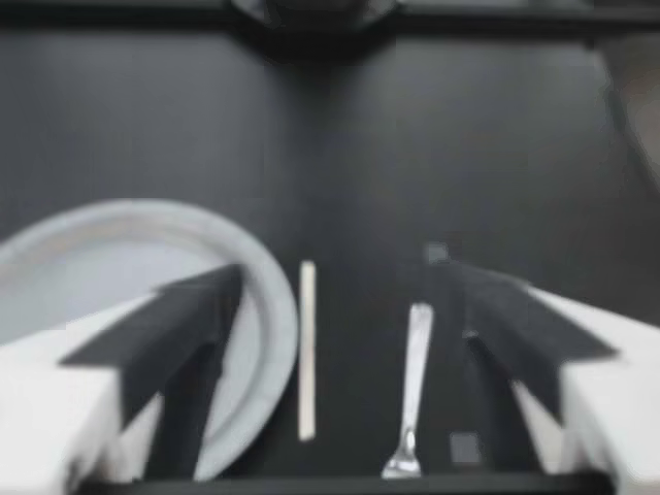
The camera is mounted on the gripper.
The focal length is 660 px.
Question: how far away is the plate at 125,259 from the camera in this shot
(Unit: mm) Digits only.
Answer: 517

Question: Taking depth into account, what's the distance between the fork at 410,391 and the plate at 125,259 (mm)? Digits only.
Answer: 243

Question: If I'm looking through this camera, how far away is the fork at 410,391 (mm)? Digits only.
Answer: 466

